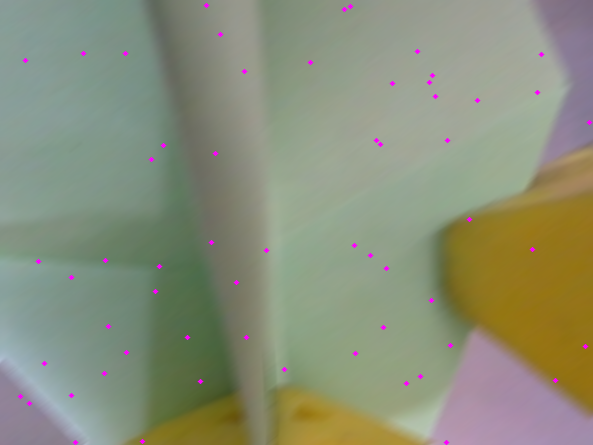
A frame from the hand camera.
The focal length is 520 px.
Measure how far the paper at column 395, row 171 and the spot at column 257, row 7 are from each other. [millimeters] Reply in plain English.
It's about 34 mm.
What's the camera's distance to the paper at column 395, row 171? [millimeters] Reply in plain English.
Maybe 88 mm.
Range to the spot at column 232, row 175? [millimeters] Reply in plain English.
80 mm, roughly.
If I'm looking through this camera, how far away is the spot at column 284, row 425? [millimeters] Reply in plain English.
Depth: 75 mm.
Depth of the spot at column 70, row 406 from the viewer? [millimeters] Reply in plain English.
Around 78 mm.
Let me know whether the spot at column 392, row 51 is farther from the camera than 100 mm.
No
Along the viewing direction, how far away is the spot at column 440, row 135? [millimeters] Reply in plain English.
Somewhere near 89 mm.
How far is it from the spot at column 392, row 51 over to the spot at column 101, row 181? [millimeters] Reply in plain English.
It's about 51 mm.
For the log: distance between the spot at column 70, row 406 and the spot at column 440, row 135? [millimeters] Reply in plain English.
75 mm
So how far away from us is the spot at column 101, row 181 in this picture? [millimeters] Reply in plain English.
Depth: 74 mm.
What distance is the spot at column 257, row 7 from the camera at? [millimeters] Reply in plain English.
About 77 mm from the camera.
